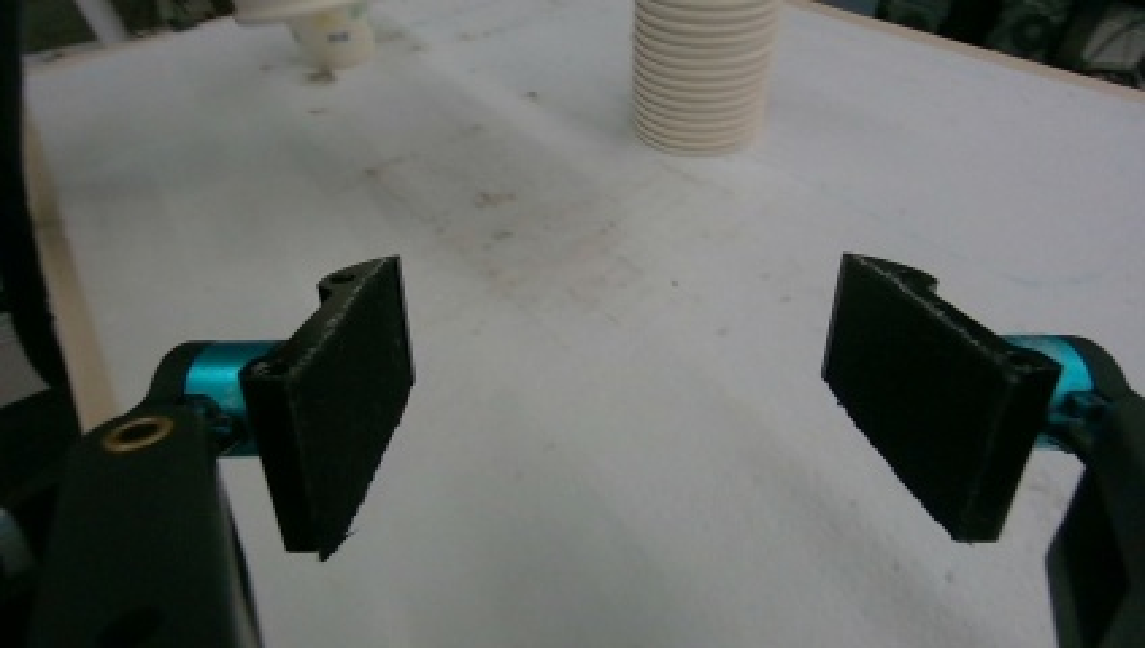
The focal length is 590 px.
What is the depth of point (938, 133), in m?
0.32
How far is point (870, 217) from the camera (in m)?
0.27
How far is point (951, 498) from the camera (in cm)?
8.0
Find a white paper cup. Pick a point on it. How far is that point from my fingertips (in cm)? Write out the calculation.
Where the fingertips would meet: pixel (618, 357), depth ≈ 11.2 cm
White paper cup: pixel (330, 33), depth ≈ 39.8 cm
Ahead = object depth − fingertip depth = 39.8 − 11.2 = 28.6 cm
Right of the fingertips ≈ -17.3 cm
Down from the fingertips ≈ -20.4 cm
Straight-line distance = √(ahead² + right² + down²) = √(28.6² + (-17.3)² + (-20.4)²) = 39.2 cm
